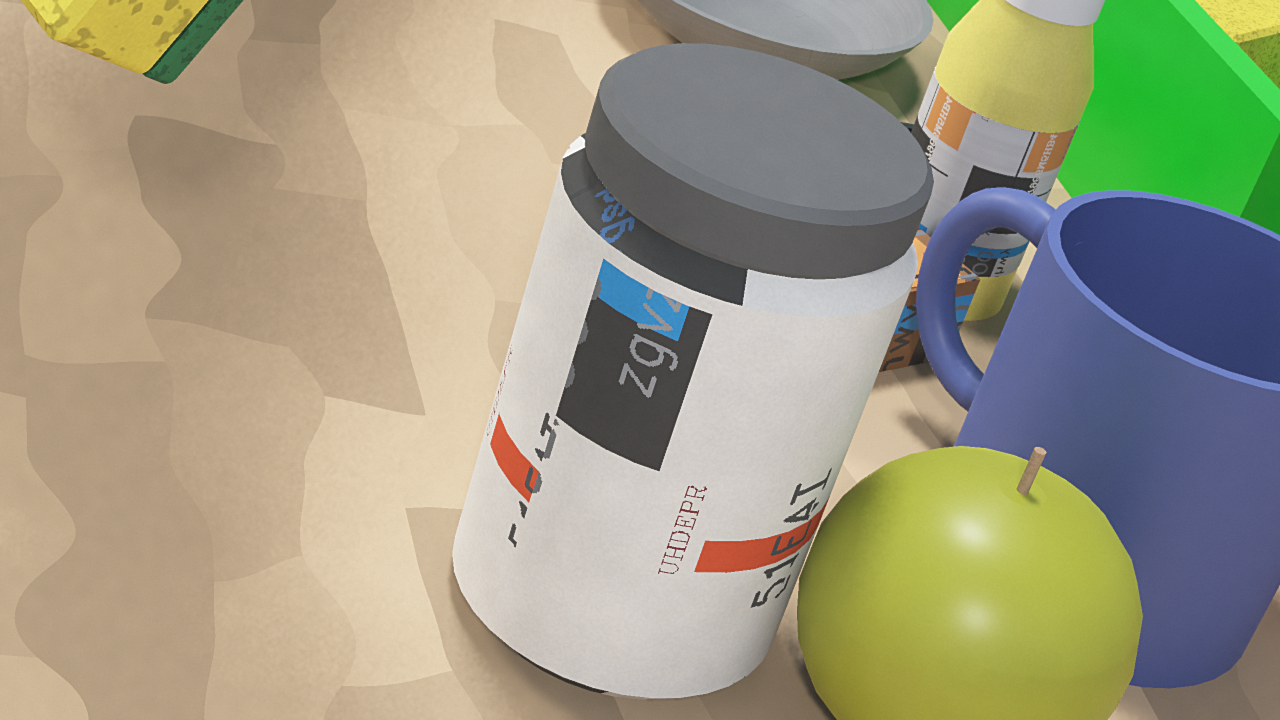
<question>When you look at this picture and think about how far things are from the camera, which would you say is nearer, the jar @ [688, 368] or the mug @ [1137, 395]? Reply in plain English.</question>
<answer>Between the jar @ [688, 368] and the mug @ [1137, 395], the one closer to the camera is the jar.</answer>
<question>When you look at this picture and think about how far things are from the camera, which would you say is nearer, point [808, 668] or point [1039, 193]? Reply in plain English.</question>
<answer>Between point [808, 668] and point [1039, 193], the one closer to the camera is point [808, 668].</answer>
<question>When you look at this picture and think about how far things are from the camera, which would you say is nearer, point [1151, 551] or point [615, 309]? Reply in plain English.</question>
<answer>Between point [1151, 551] and point [615, 309], the one closer to the camera is point [615, 309].</answer>
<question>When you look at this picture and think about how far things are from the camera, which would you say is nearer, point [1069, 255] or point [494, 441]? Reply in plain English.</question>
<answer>Between point [1069, 255] and point [494, 441], the one closer to the camera is point [494, 441].</answer>
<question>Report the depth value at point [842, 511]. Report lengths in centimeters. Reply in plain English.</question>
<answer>From where the picture was taken, point [842, 511] is about 46.4 centimeters away.</answer>
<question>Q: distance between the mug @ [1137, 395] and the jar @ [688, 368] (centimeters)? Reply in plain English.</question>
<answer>Taking depth into account, the mug @ [1137, 395] and the jar @ [688, 368] are 11.8 centimeters apart.</answer>
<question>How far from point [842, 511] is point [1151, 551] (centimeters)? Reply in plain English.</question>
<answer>Point [1151, 551] and point [842, 511] sit about 8.2 centimeters from each other.</answer>
